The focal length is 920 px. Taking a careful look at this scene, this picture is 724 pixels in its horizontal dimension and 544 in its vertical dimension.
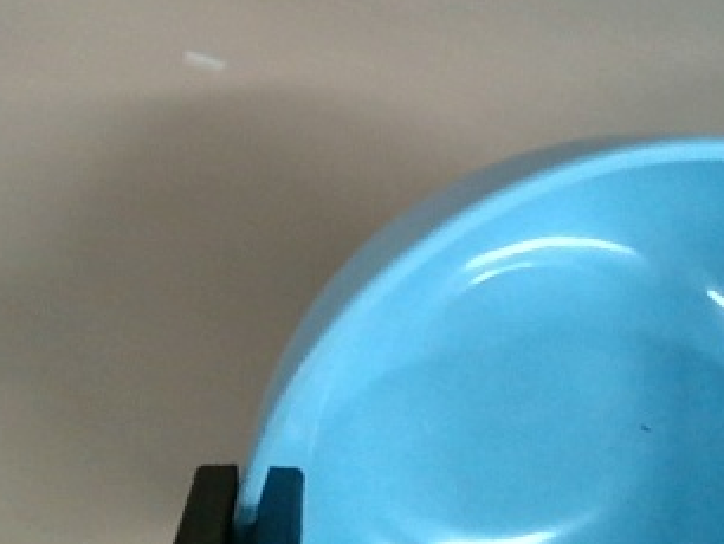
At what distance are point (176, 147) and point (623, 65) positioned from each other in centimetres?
12.6

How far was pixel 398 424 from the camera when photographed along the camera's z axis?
0.191 meters

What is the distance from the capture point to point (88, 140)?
23.9 cm

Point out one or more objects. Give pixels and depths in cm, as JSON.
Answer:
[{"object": "blue bowl", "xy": [675, 441], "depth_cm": 19.9}]

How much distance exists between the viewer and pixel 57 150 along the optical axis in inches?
9.40

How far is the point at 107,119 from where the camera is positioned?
238 mm

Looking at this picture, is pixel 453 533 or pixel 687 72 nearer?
pixel 453 533

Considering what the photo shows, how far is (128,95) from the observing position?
0.237m

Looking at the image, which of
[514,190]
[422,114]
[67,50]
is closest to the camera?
[514,190]

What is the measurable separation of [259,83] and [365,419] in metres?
0.100

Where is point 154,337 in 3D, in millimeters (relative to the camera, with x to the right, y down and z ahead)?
(-60, 19, 264)

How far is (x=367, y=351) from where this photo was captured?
18.4 centimetres

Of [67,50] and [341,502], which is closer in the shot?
[341,502]

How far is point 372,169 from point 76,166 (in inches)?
3.19

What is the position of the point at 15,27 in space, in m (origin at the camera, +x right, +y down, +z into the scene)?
(-0.089, -0.063, 0.225)

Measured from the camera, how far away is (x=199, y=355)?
268mm

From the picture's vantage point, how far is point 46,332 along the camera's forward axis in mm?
257

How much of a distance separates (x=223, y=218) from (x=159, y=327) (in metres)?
0.038
